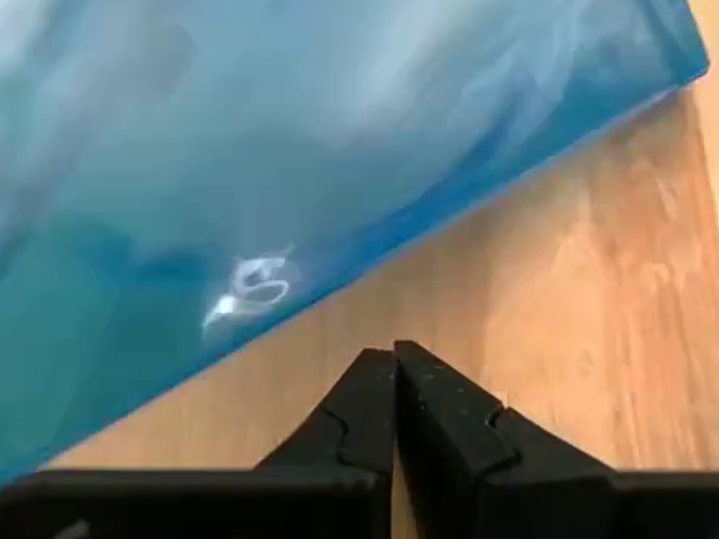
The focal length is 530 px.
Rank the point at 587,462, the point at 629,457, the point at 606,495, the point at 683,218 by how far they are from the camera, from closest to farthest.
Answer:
the point at 606,495 < the point at 587,462 < the point at 629,457 < the point at 683,218

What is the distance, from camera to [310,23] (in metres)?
0.113

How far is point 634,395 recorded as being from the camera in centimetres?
10.1

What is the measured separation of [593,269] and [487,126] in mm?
38

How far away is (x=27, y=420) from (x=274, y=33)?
95 millimetres

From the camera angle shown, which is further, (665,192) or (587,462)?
(665,192)

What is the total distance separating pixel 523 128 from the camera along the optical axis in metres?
0.117

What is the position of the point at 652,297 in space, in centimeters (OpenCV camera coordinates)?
(5.9, 0.6, 10.9)

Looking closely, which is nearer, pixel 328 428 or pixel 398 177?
pixel 328 428

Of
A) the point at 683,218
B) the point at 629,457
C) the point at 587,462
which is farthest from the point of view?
the point at 683,218

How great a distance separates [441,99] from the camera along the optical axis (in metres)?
0.115

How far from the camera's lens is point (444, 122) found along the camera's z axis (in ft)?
0.378

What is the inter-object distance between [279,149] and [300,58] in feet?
0.066

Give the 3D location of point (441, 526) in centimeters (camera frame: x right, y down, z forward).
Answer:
(1.1, 3.5, 7.4)

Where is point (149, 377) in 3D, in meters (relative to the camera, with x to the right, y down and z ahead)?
(-0.043, 0.022, 0.107)

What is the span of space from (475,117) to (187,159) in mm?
62

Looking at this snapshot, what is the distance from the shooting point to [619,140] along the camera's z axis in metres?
0.129

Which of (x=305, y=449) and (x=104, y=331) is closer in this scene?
(x=305, y=449)

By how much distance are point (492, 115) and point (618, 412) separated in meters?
0.064

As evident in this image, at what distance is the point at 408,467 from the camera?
0.090 meters

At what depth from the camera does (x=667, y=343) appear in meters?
0.104

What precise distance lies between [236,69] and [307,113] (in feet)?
0.058

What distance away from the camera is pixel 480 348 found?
0.360 ft
